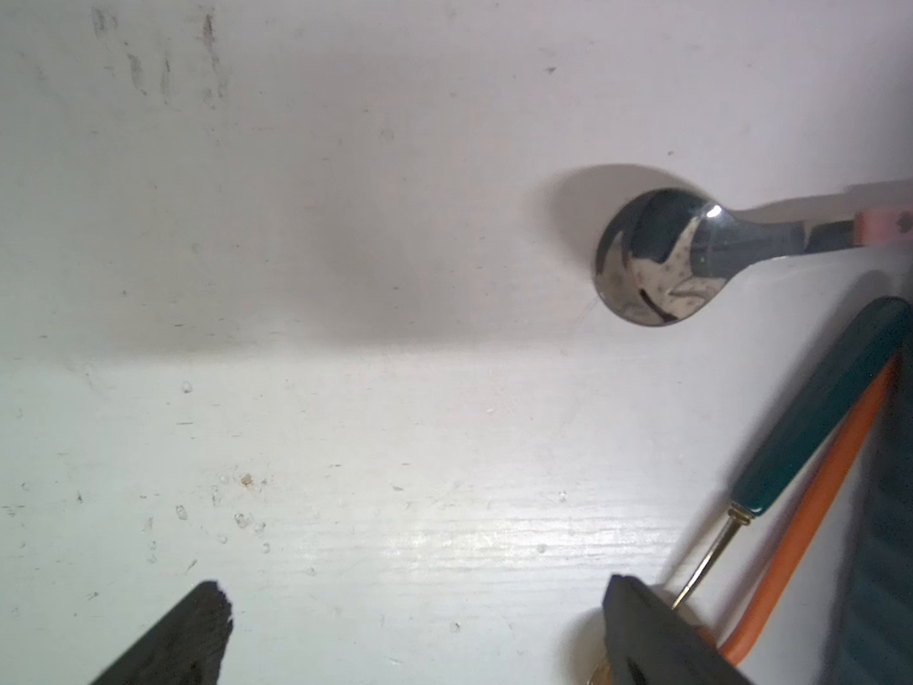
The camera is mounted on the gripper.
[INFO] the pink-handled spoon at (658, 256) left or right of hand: right
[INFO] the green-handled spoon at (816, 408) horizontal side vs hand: right
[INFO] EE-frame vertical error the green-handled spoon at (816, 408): up by 0.004 m
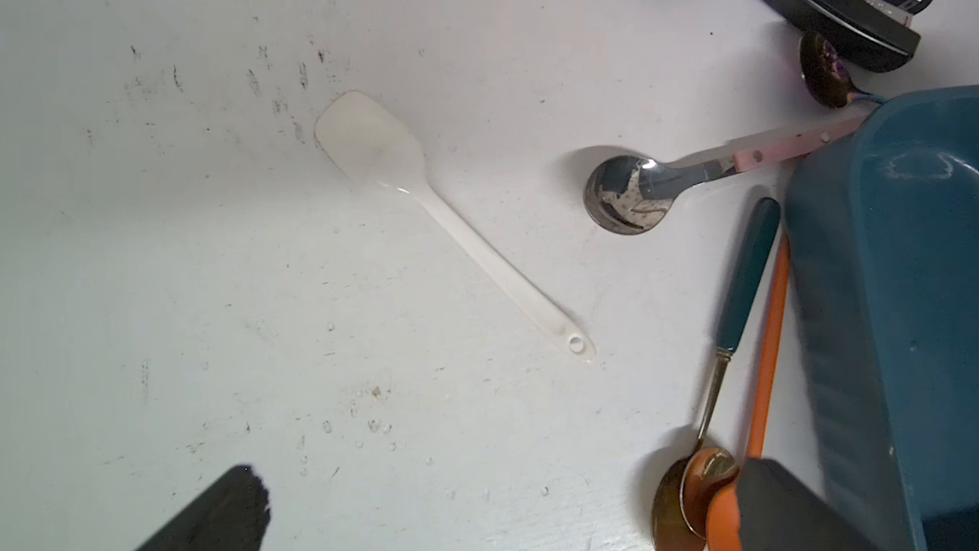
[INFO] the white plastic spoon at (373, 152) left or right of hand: left
